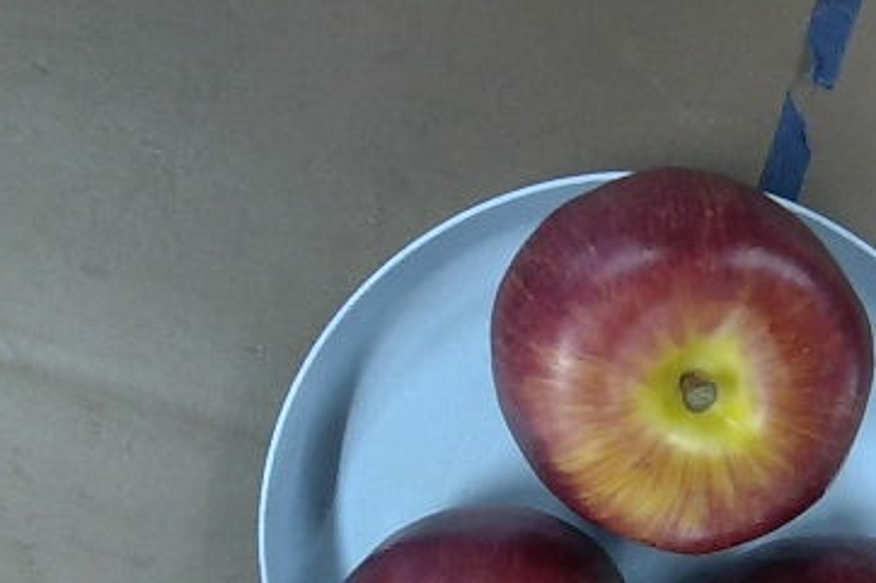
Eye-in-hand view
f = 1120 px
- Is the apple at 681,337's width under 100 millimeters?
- Yes.
